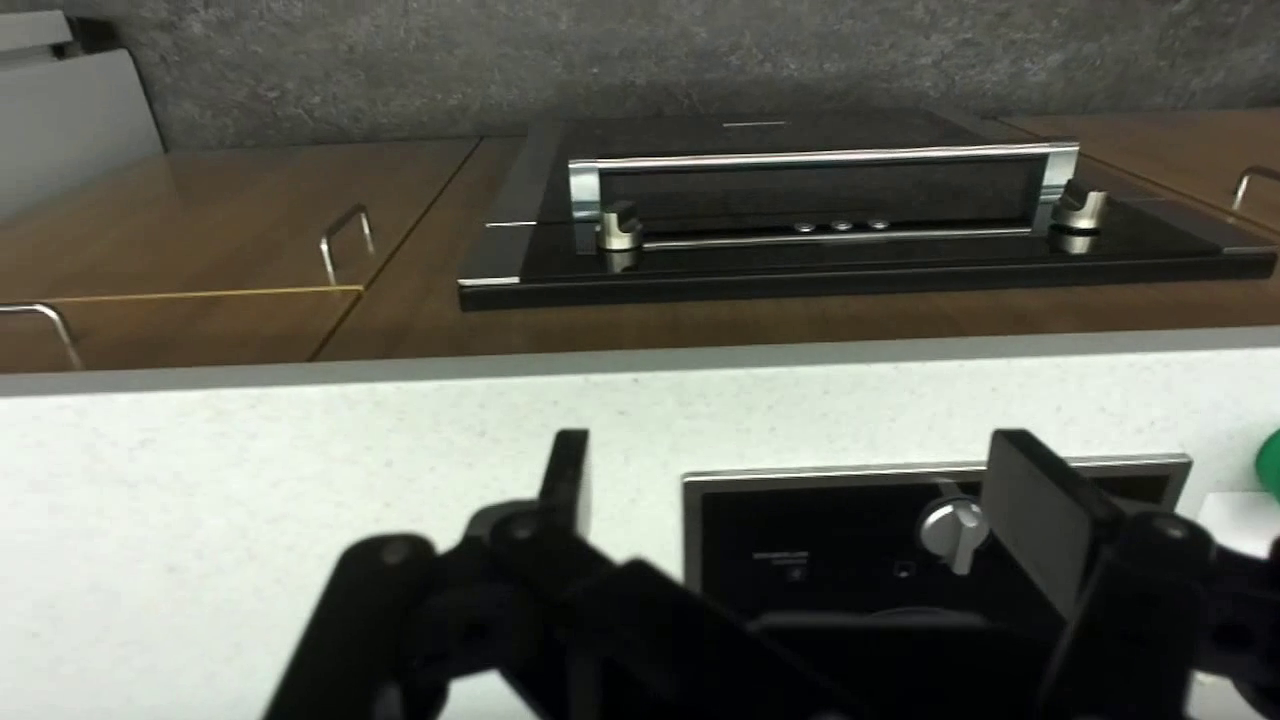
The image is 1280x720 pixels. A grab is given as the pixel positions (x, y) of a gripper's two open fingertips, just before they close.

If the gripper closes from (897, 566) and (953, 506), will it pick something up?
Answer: No

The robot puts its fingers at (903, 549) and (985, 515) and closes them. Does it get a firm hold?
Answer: Yes

